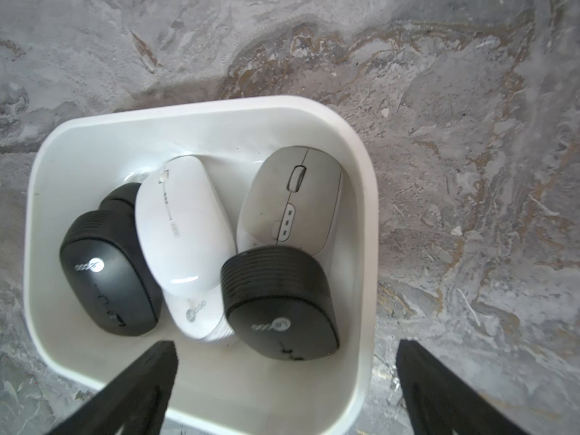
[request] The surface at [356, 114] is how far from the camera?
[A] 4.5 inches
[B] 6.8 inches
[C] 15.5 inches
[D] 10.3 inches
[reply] [B] 6.8 inches
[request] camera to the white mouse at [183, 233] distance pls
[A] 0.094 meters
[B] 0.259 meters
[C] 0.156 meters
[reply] [C] 0.156 meters
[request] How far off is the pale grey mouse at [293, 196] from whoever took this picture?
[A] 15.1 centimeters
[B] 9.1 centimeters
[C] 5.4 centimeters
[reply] [A] 15.1 centimeters
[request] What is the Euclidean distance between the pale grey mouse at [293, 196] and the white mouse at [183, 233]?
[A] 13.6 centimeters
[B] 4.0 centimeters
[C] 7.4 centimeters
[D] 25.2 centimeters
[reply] [C] 7.4 centimeters
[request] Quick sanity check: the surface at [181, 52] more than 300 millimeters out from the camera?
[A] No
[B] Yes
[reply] [A] No
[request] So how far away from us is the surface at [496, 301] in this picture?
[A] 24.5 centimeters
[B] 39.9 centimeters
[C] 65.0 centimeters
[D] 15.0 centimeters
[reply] [D] 15.0 centimeters
